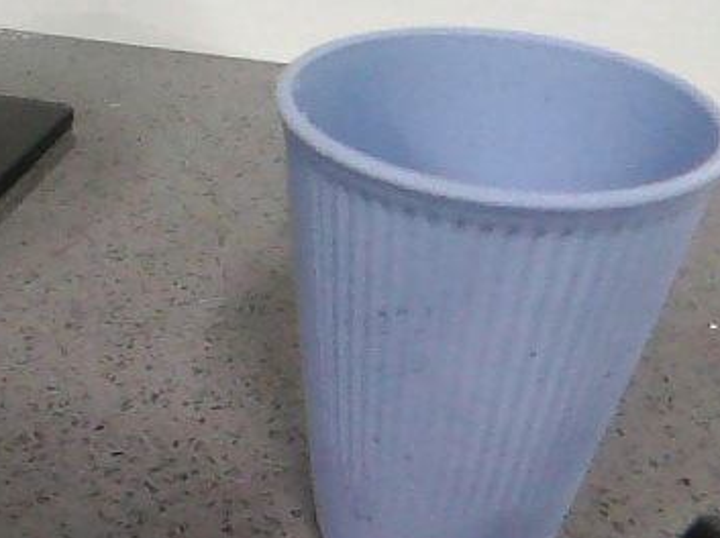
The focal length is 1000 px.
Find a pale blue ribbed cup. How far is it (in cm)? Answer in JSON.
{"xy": [472, 292], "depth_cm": 16.2}
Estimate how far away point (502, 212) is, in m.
0.152
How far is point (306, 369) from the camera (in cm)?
20.4
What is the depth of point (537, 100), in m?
0.215
